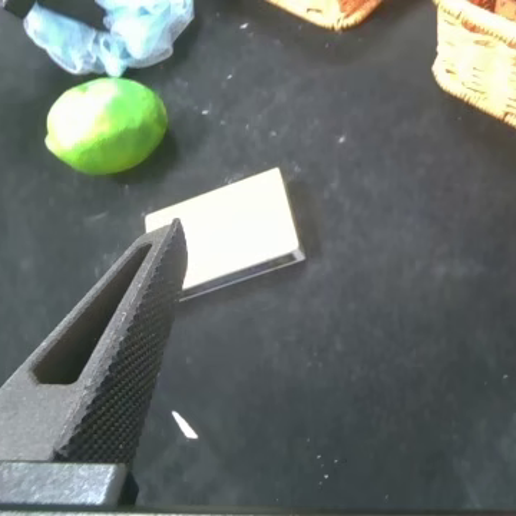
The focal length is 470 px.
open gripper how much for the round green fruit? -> 7.9 centimetres
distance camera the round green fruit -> 31.2 centimetres
